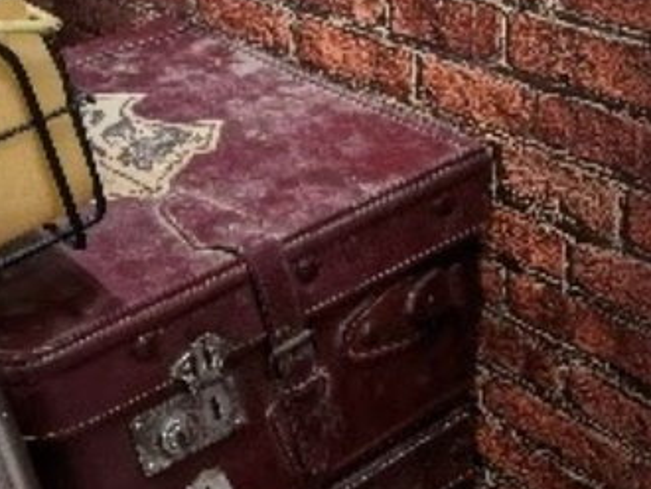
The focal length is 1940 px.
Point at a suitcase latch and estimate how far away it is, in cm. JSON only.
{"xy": [190, 409], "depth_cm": 137.1}
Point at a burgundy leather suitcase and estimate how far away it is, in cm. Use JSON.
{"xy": [235, 304], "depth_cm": 137.5}
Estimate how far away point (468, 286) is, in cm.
160.6
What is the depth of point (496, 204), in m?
1.582
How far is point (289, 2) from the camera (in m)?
1.732
